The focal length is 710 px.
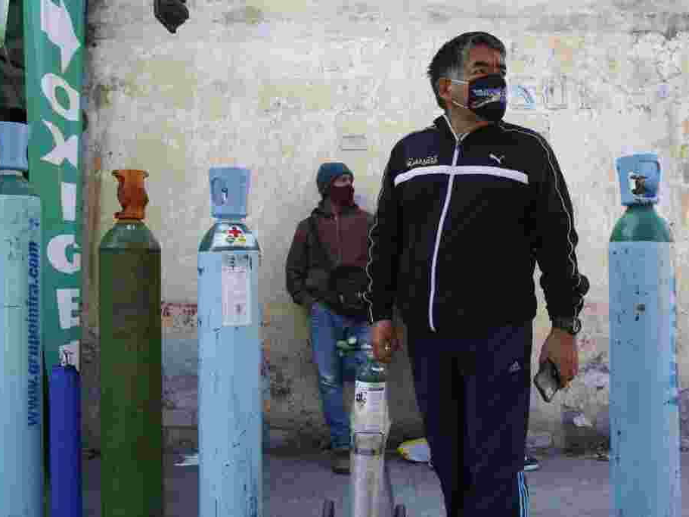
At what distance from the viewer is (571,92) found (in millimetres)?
4813

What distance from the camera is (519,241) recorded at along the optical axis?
8.20 feet

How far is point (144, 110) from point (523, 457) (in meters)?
3.57

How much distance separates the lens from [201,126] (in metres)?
4.87

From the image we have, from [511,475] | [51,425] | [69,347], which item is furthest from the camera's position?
[69,347]

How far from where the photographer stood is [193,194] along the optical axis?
486 centimetres

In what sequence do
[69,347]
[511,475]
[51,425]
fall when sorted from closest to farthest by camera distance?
[511,475] < [51,425] < [69,347]

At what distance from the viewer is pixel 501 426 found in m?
2.40

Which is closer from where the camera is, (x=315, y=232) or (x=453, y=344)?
(x=453, y=344)

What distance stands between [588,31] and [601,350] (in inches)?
85.5

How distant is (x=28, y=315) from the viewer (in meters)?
3.00

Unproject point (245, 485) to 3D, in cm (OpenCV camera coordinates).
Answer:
(-41, 94, 291)

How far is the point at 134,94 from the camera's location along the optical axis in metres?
4.87

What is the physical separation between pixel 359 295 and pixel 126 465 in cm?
193

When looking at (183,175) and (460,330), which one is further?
(183,175)

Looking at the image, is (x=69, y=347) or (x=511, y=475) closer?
(x=511, y=475)

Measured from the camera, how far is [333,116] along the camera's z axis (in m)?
4.84

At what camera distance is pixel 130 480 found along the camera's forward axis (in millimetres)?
3031

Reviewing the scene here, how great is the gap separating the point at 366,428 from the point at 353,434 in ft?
0.27

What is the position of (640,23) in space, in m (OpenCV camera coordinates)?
(2.01, -1.60, 4.79)

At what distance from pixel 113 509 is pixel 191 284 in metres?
2.03

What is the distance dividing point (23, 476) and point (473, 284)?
2.03 m

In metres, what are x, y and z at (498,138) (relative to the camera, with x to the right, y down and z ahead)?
(0.55, -0.43, 2.53)
